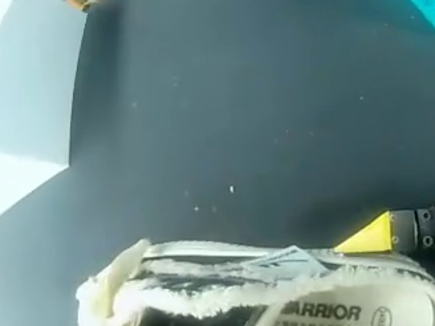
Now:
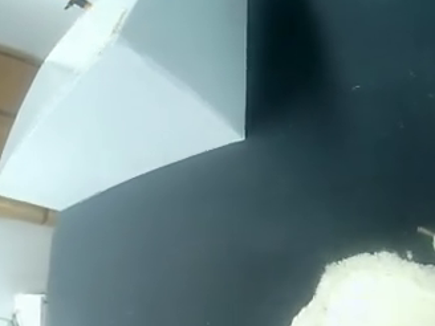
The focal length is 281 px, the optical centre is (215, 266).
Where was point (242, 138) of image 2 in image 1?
[67, 166]
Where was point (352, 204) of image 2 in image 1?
[128, 205]
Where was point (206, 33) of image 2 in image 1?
[28, 91]
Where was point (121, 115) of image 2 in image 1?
out of view
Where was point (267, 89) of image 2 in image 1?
[83, 116]
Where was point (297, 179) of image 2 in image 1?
[98, 191]
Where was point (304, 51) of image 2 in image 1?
[110, 72]
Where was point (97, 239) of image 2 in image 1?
[4, 252]
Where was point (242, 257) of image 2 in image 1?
[76, 254]
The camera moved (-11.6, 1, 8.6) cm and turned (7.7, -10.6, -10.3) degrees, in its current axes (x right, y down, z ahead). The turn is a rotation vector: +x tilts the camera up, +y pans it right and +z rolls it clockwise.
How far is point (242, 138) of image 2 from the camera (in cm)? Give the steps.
Same point in image 1: (67, 166)
Lens distortion: too large to triangulate
Depth ≈ 22.4 cm
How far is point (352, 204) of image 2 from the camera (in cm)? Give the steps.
Same point in image 1: (128, 205)
Lens distortion: too large to triangulate
Depth ≈ 16.9 cm
